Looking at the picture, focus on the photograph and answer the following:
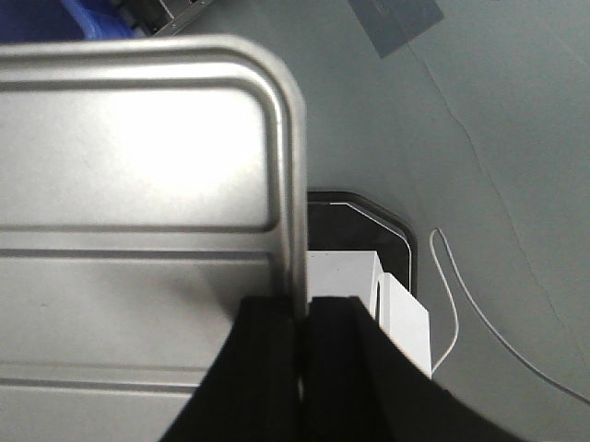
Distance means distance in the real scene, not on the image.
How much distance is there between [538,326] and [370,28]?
2.814 feet

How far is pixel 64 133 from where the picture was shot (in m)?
0.12

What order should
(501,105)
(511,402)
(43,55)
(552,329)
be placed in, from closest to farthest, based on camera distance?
(43,55) < (501,105) < (552,329) < (511,402)

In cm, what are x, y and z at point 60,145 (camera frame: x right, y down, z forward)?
(-5.8, -1.5, 11.4)

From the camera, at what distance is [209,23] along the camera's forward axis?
1.11 m

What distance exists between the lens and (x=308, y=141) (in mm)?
1260

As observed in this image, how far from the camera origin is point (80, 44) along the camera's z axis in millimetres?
104

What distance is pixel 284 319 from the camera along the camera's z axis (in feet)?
0.33

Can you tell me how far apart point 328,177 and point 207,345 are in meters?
1.13

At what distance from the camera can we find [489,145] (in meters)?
0.89

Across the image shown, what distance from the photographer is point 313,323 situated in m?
0.10

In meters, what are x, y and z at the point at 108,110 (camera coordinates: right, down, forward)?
(-0.045, -0.023, 0.112)

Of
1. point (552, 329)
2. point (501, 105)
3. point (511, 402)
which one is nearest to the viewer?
point (501, 105)

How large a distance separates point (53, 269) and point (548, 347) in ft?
4.26

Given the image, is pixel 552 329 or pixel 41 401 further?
pixel 552 329

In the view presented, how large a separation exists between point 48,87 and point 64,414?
99mm

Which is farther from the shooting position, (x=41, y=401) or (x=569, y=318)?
(x=569, y=318)

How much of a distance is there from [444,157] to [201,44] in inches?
34.71

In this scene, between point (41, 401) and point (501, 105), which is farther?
point (501, 105)

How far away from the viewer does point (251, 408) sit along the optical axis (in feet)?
0.23

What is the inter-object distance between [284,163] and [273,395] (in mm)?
57

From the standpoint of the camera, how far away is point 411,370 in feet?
0.27

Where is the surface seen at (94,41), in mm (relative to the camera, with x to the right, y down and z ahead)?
(-45, -37, 104)
